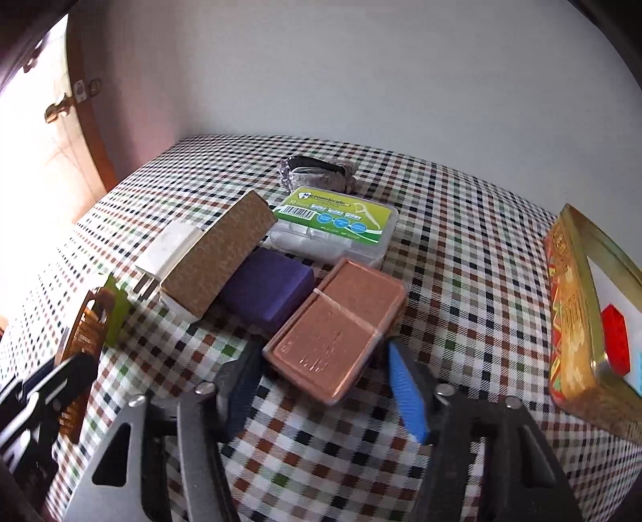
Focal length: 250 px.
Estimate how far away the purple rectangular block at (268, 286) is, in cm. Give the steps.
Real span ≈ 4.8 cm
Edge pixels: (242, 318), (292, 259)
Span in the image = √((292 - 242)² + (318 - 259)²) = 77 px
Distance = focal length · real span / span in the image = 250 · 4.8 / 77 = 15.6 cm
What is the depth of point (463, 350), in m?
0.140
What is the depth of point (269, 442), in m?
0.106
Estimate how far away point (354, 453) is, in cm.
10.4
